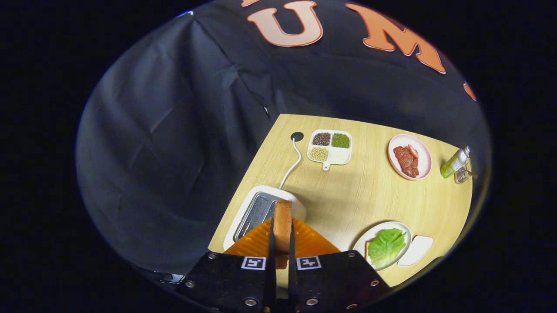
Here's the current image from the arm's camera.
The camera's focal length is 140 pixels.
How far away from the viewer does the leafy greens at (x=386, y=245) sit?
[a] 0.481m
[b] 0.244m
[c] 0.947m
[b] 0.244m
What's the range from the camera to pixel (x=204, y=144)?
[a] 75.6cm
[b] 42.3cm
[a] 75.6cm
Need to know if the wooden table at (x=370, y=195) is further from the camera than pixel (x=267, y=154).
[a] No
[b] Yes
[a] No
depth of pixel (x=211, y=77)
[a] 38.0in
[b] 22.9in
[b] 22.9in
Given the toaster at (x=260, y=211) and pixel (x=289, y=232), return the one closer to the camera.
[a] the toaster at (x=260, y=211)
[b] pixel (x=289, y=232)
[b] pixel (x=289, y=232)
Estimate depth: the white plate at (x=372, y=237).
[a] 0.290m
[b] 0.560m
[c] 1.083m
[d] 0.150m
[a] 0.290m
